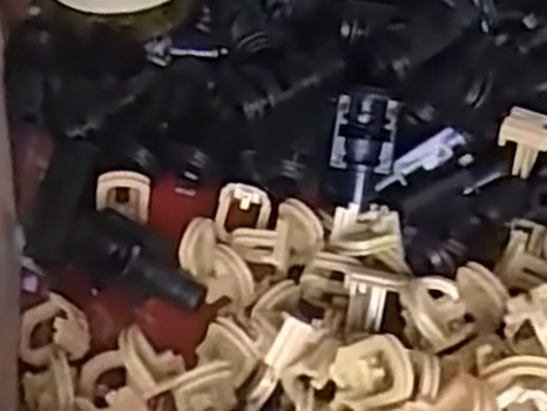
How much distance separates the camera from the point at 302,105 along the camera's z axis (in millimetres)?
359

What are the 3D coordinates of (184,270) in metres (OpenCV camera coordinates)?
(-0.034, 0.025, 0.355)

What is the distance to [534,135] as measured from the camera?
34.3cm

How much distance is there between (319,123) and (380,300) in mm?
77

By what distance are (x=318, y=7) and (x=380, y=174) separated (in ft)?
0.280

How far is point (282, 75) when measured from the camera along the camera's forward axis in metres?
0.353

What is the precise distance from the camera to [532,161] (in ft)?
1.155

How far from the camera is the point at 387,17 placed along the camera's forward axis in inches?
15.21

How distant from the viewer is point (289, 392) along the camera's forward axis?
319 millimetres

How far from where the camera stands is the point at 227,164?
369mm

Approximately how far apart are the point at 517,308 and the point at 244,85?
131 millimetres

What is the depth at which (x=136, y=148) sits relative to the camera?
1.227 ft

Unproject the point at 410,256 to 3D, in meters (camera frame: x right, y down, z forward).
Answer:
(0.051, 0.019, 0.344)

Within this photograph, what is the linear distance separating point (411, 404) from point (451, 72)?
13.2 cm

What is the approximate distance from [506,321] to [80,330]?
0.152 m

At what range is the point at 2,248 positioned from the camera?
354 mm

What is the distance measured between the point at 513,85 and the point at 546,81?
0.042 ft

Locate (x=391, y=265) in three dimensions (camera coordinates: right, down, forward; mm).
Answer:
(45, 22, 347)
